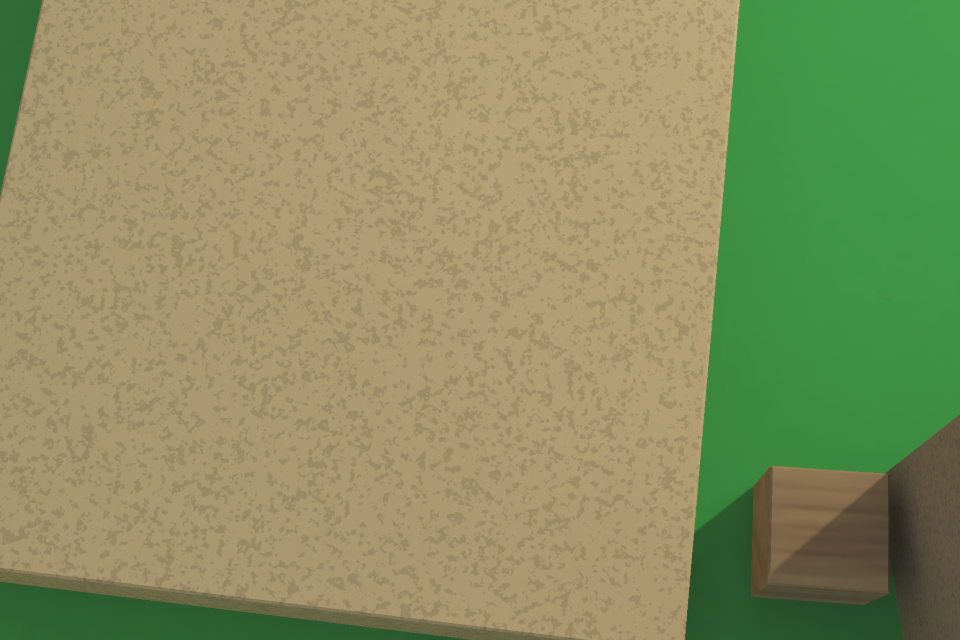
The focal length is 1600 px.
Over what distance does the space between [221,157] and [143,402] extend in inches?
3.18

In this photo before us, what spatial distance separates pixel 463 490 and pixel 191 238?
0.12 meters

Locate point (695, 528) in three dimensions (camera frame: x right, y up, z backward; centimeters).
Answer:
(6.9, -6.6, -50.8)

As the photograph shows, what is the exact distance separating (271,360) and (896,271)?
0.21 meters

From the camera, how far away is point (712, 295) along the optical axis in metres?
0.48

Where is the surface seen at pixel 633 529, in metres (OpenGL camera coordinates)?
(0.045, -0.061, -0.465)

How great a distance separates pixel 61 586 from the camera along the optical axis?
49.4 cm

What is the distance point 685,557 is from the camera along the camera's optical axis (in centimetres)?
46.3

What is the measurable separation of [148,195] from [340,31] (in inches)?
3.16

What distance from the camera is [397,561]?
464mm

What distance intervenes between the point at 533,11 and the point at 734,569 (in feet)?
0.62

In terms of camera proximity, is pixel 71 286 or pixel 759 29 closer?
pixel 71 286

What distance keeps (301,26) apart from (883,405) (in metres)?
0.22

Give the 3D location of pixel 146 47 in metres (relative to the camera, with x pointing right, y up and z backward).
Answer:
(-0.106, 0.087, -0.510)

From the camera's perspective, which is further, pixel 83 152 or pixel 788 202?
pixel 788 202

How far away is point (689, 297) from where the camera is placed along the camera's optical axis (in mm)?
484

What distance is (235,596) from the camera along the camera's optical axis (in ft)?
1.51

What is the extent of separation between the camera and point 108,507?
0.47 m

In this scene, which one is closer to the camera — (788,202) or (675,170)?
(675,170)

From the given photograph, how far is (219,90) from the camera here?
50.5cm

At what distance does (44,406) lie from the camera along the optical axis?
18.82 inches
